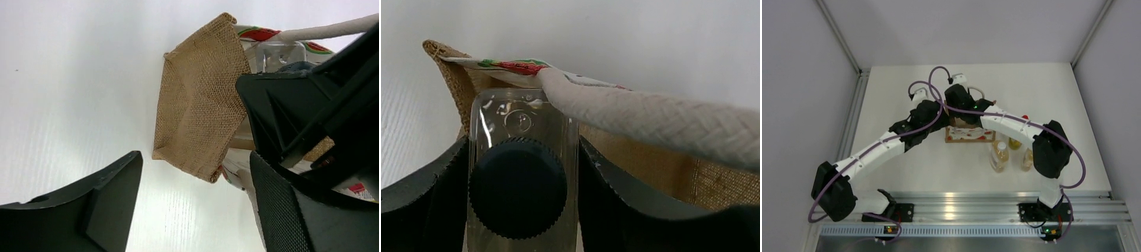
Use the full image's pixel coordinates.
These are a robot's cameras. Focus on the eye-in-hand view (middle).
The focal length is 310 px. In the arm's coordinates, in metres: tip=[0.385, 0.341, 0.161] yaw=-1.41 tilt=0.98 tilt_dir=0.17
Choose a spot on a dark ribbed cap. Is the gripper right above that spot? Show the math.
Dark ribbed cap: pixel (519, 189)
Spot straight below the gripper: (523, 140)
Gap right in the picture ~ 0.000 m
Gap up in the picture ~ -0.014 m
Picture right, in the arm's axes = (cos(yaw), sin(yaw)) = (cos(-1.41), sin(-1.41)) = (0.160, -0.987)
Picture up, in the arm's axes = (-sin(yaw), cos(yaw)) = (0.987, 0.160)
Move = gap right * picture right + gap up * picture up = 0.000 * (0.160, -0.987) + (-0.014) * (0.987, 0.160) = (-0.014, -0.002) m
New position = tip + move = (0.385, 0.341) + (-0.014, -0.002) = (0.371, 0.339) m
Distance to move = sqrt((-0.014)**2 + (-0.002)**2) = 0.014 m
Lined up (within 0.02 m)? 0.014 < 0.02, so yes
